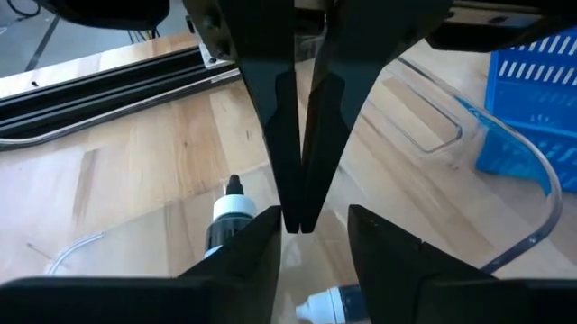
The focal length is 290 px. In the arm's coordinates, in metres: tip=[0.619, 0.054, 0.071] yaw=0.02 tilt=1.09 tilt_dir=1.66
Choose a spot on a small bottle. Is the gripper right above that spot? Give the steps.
Small bottle: at (334, 306)
Going straight down, the gripper lands at: (318, 215)
Offset right in the picture ~ 0.003 m
Offset up in the picture ~ -0.014 m
Picture right, in the arm's axes = (cos(yaw), sin(yaw)) = (cos(0.02), sin(0.02)) = (1.000, 0.020)
Picture up, in the arm's axes = (-sin(yaw), cos(yaw)) = (-0.020, 1.000)
Move = offset right * picture right + offset up * picture up = 0.003 * (1.000, 0.020) + (-0.014) * (-0.020, 1.000) = (0.003, -0.014) m
Target = tip + move = (0.619, 0.054) + (0.003, -0.014) = (0.622, 0.040) m
Distance to move = sqrt(0.003**2 + (-0.014)**2) = 0.014 m
Lined up (within 0.02 m)? 0.014 < 0.02, so yes
